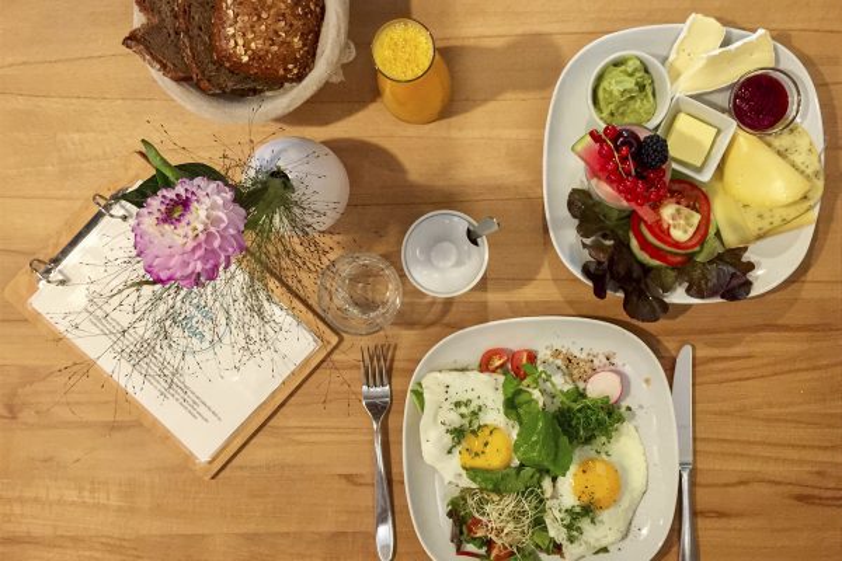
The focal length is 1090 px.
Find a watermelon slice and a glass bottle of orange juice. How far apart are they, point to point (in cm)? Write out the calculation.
Watermelon slice: at (604, 180), depth: about 91.0 cm
Glass bottle of orange juice: at (410, 72), depth: about 90.2 cm
Difference in the image plane: about 18.5 cm
Depth difference = 91.0 - 90.2 = 0.8 cm
Straight-line distance = sqrt(difference in the image plane^2 + depth difference^2) = sqrt(18.5^2 + 0.8^2) = 18.5 cm
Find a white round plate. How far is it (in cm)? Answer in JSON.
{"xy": [580, 122], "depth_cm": 96.5}
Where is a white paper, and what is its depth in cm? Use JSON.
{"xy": [156, 380], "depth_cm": 98.7}
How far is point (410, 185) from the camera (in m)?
0.98
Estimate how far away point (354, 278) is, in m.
0.98
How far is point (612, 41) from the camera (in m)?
0.95
